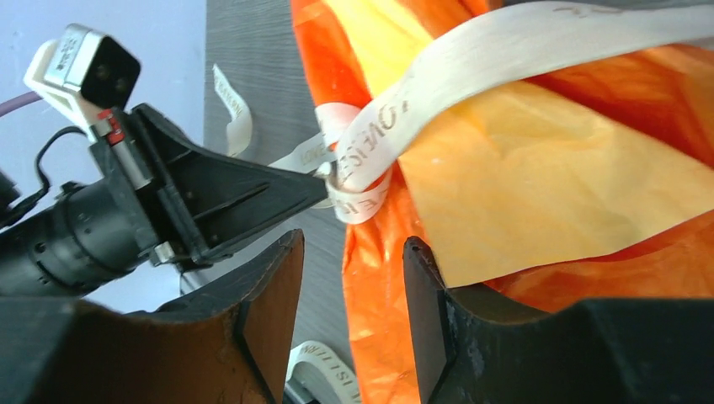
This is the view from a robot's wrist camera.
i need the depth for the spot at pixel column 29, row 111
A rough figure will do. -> 402 mm
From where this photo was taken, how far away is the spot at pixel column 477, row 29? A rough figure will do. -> 103 mm
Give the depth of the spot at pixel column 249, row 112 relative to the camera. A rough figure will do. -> 363 mm
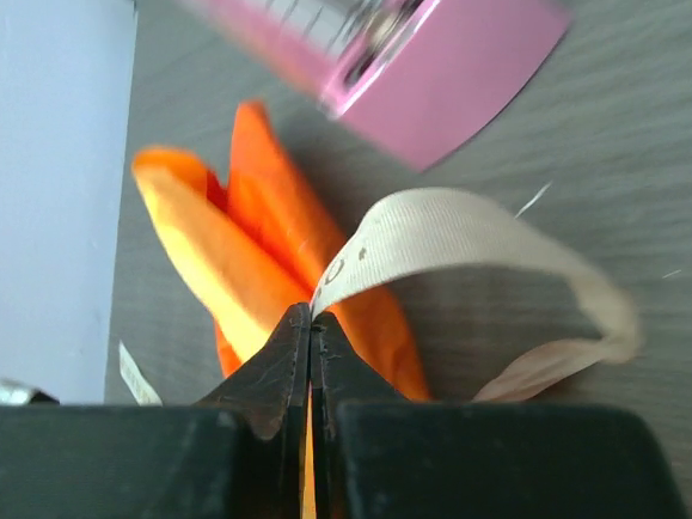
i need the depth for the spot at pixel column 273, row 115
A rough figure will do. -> 358 mm
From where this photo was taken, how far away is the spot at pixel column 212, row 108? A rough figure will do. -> 415 mm
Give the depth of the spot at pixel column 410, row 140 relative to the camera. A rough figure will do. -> 242 mm
